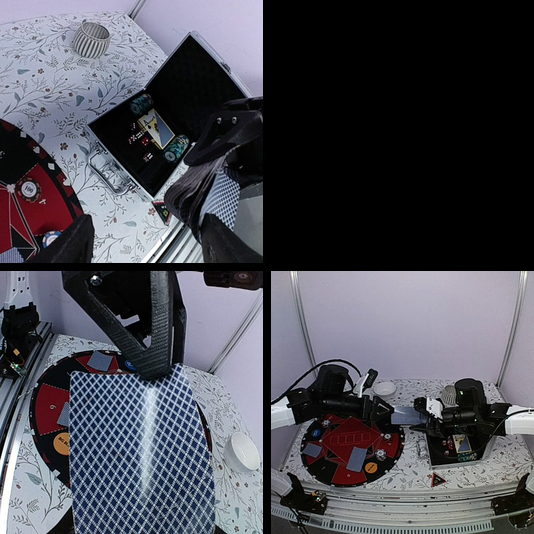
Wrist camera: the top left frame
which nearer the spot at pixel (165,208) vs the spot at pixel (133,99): The spot at pixel (165,208).
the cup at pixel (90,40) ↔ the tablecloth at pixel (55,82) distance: 13.8 cm.
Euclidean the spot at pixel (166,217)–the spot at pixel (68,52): 48.8 cm.
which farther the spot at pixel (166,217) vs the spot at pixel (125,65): The spot at pixel (125,65).
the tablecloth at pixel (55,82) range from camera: 41.0 cm.
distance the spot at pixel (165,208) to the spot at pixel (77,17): 65.6 cm.
